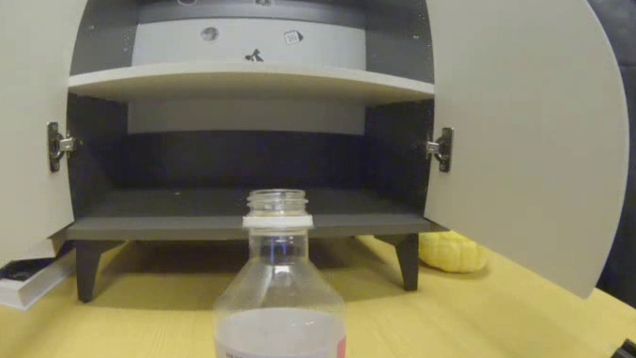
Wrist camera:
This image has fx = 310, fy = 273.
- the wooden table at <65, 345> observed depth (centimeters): 19.9
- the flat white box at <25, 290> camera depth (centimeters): 24.0
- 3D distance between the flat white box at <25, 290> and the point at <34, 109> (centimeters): 29.3
